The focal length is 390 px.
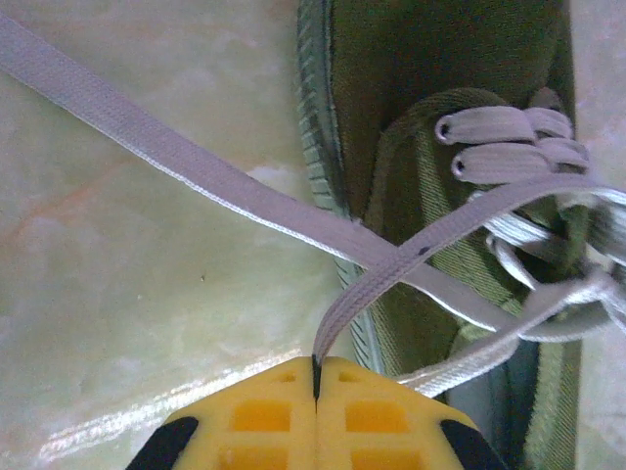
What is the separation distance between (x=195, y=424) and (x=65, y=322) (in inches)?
2.73

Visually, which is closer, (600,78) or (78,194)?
(78,194)

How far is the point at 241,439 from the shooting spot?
5.9 centimetres

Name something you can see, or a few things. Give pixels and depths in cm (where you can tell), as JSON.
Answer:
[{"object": "shoe", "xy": [421, 147], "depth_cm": 11.3}, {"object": "white lace", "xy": [421, 250]}]

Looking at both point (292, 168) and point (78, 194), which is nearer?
point (78, 194)

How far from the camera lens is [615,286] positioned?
0.091 meters

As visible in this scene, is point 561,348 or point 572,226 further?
point 561,348

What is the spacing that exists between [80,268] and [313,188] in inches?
2.97

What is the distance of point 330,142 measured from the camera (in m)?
0.105

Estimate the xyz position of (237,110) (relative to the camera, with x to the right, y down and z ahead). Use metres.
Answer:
(-0.024, -0.040, 0.123)

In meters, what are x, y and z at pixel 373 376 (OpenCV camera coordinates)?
(0.012, 0.029, 0.079)

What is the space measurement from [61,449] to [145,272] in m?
0.057

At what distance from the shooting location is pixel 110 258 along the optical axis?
11.2cm

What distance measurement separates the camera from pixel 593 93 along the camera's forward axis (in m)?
0.203

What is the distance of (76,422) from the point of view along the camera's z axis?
0.113 m

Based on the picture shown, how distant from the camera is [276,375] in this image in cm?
8.0

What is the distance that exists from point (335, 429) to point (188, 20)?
0.116 meters

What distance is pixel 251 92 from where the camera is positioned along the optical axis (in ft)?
0.408
